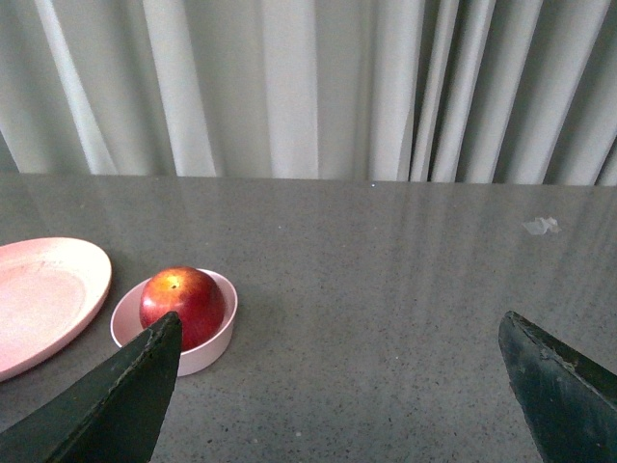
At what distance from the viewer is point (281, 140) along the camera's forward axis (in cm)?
68.8

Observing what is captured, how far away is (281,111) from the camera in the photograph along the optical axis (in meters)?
0.66

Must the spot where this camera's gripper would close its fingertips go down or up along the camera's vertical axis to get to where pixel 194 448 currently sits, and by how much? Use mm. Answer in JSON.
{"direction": "down", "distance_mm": 146}

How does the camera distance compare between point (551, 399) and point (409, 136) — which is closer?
point (551, 399)

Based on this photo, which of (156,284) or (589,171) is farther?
(589,171)

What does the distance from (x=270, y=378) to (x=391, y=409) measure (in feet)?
0.37

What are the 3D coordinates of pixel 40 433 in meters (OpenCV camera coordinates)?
(-0.043, 0.032, 0.061)

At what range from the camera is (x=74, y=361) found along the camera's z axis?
37.5cm

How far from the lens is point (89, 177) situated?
2.445ft

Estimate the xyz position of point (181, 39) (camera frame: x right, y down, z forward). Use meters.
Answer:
(-0.198, -0.307, 0.593)

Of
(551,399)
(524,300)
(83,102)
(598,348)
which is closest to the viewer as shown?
(551,399)

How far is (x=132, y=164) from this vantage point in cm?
73.6

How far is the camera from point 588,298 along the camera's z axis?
1.468 ft

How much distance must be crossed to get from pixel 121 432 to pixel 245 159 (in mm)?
690

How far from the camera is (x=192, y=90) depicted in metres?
0.64

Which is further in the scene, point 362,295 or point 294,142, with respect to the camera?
point 294,142

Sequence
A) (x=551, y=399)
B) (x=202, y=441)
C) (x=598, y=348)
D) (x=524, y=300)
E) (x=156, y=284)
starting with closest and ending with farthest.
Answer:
(x=551, y=399), (x=202, y=441), (x=156, y=284), (x=598, y=348), (x=524, y=300)

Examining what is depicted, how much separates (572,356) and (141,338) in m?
0.09

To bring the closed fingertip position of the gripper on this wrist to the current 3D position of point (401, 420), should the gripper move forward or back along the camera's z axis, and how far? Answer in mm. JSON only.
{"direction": "forward", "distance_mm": 223}

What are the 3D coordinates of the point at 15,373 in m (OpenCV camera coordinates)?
(-0.270, 0.127, 0.351)

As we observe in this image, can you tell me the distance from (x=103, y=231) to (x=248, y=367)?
1.156 feet

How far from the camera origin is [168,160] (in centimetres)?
75.8

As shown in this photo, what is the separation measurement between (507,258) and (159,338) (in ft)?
1.72

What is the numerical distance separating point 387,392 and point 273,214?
1.138 ft

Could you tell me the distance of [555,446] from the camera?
0.263 feet

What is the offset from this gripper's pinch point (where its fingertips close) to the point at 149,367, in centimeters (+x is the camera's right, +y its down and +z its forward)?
(-4.2, 0.6, -1.8)

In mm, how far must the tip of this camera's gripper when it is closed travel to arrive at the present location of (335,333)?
314
